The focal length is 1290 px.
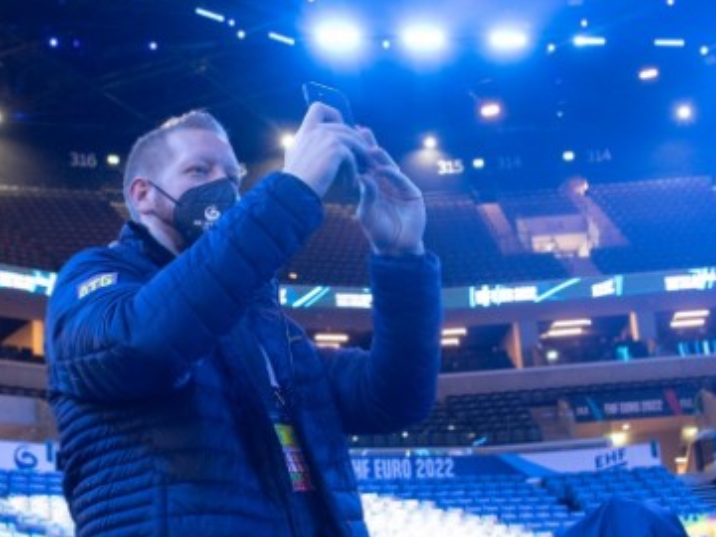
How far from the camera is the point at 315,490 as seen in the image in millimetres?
1671

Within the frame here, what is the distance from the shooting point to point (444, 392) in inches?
1332

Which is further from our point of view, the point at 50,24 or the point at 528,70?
the point at 528,70

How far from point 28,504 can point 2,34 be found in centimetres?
1142

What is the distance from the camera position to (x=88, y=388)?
1507 millimetres

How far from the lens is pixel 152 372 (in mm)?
1442

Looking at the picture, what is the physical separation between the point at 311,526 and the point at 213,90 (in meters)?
28.7

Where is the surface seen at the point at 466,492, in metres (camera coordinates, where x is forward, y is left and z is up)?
(25.66, -2.16, -4.48)

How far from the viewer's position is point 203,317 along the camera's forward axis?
1422mm

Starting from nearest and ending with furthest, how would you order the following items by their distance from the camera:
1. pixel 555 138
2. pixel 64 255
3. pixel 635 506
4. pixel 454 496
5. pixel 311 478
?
pixel 311 478 < pixel 635 506 < pixel 454 496 < pixel 64 255 < pixel 555 138

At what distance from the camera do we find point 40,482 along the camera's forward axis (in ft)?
71.9

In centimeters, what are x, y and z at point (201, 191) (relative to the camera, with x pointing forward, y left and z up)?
(175, 21, 10)

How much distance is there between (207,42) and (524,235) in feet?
42.2

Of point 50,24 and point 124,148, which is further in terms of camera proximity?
point 124,148

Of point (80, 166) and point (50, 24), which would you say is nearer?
point (50, 24)

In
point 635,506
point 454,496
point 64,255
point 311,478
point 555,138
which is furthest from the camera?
point 555,138

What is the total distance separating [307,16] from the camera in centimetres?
2660

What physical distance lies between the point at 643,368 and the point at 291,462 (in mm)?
31965

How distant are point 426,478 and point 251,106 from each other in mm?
10134

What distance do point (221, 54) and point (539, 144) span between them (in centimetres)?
1186

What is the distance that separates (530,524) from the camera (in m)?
23.8

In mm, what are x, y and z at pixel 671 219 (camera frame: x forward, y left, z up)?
(35794, -8546, 1305)

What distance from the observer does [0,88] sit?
2991cm
